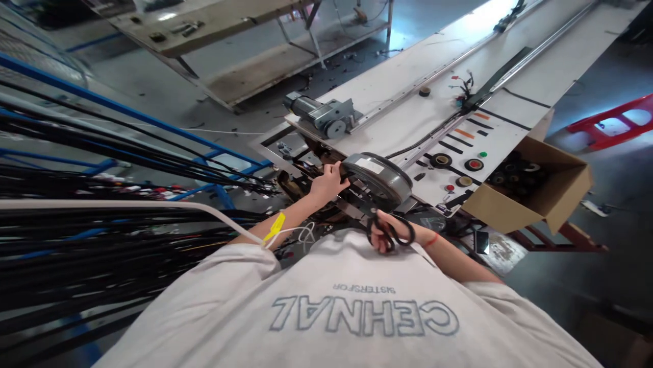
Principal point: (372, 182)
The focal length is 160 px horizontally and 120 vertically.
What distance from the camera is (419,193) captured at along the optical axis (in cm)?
54.5

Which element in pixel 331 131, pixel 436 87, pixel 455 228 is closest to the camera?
pixel 331 131

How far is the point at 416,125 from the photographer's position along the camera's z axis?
650mm

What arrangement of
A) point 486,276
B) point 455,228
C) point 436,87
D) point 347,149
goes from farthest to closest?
point 455,228 > point 436,87 > point 347,149 > point 486,276

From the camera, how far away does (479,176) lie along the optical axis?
1.911ft

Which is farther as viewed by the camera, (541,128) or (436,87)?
(541,128)

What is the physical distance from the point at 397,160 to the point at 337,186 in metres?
0.28

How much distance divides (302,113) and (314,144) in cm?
24.5

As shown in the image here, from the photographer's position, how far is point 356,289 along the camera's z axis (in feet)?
0.63

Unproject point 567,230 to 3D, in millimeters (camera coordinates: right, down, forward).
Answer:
(1079, 352, 894)

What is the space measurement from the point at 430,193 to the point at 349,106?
50.1cm

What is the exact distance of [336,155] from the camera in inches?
32.10

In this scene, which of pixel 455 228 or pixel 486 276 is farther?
pixel 455 228

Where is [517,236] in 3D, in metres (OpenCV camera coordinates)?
(0.931, 0.464, 1.039)

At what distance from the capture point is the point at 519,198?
91.4cm

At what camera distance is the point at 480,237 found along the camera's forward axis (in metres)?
1.04

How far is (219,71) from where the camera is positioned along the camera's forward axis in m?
1.59

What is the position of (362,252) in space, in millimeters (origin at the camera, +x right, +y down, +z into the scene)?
(-21, 190, 332)

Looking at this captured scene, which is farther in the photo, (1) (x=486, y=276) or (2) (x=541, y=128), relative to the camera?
(2) (x=541, y=128)

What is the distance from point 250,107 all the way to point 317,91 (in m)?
0.81

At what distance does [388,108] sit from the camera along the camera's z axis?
67.7 cm

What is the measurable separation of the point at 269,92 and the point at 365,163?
2231 millimetres

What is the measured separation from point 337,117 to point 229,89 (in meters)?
1.86
